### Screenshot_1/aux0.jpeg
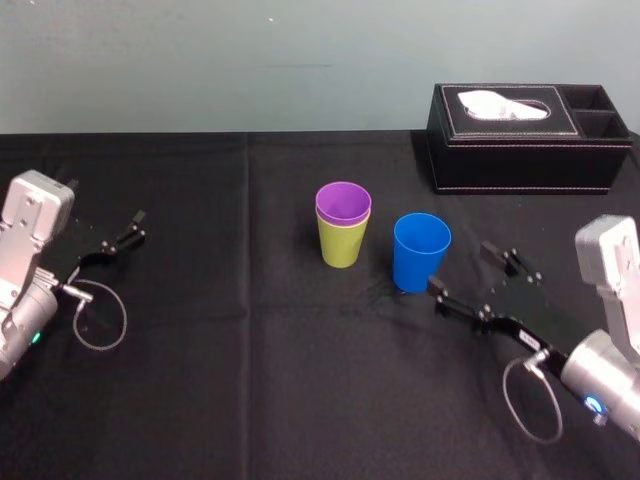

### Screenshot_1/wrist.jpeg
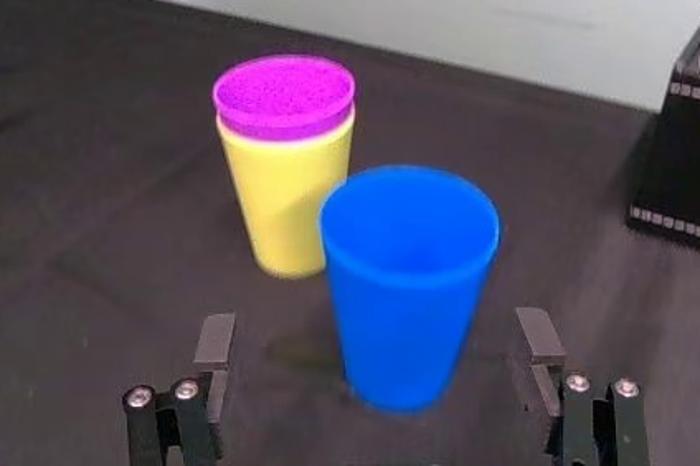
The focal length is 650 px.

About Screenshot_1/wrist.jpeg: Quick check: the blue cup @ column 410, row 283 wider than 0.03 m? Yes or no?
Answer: yes
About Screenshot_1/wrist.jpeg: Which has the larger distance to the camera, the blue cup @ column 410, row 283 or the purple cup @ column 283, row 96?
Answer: Probably the purple cup.
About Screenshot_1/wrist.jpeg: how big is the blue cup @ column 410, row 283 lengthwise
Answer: Best guess, 0.094 m.
